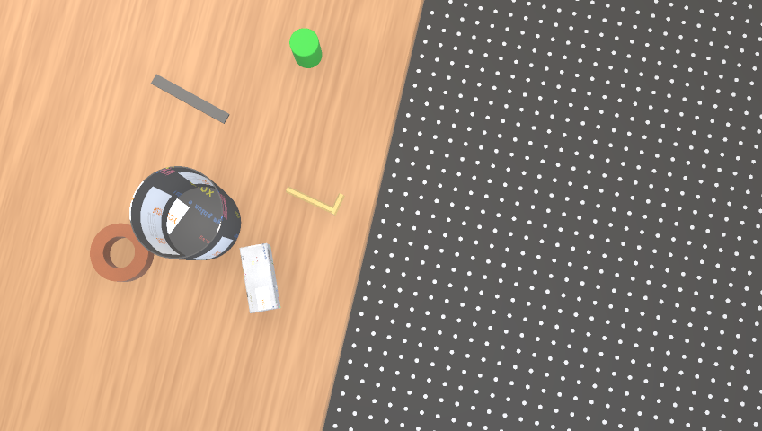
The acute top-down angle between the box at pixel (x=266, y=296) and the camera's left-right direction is 80°.
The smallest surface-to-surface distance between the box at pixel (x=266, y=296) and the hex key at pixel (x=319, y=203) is 2.2 inches.
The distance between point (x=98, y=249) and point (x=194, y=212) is 3.9 inches.
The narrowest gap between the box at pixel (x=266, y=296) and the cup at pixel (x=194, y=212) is 0.4 inches.
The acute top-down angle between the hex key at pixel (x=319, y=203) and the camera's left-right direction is 25°.
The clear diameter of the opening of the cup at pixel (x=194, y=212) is 3.2 inches.
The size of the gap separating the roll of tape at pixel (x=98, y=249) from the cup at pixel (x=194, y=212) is 0.7 inches.
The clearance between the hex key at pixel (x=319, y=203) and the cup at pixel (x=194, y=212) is 2.0 inches.
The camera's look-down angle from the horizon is 84°.
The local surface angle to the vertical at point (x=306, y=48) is 90°.
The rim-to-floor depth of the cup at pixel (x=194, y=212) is 3.9 inches.
